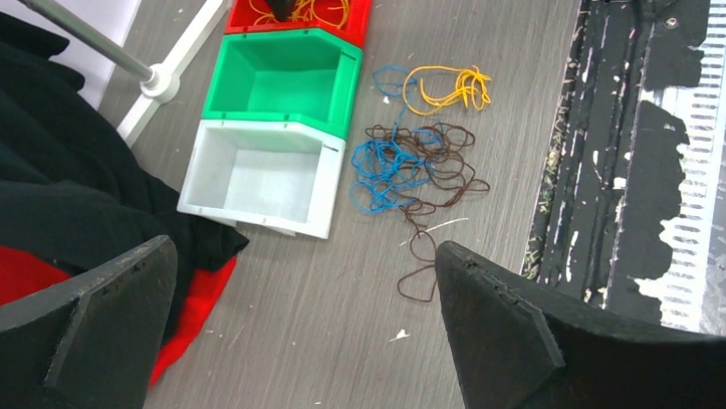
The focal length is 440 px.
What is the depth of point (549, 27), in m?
0.488
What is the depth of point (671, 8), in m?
0.442
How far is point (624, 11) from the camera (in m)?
0.461
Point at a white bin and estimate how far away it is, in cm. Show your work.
Pixel: (262, 176)
Edge pixels: (191, 159), (337, 188)
Size in pixels = sqrt((337 - 191)^2 + (188 - 159)^2) = 149 px
True size ≈ 18.4 cm
Depth = focal length * true size / size in pixels = 440 * 18.4 / 149 = 54.3 cm
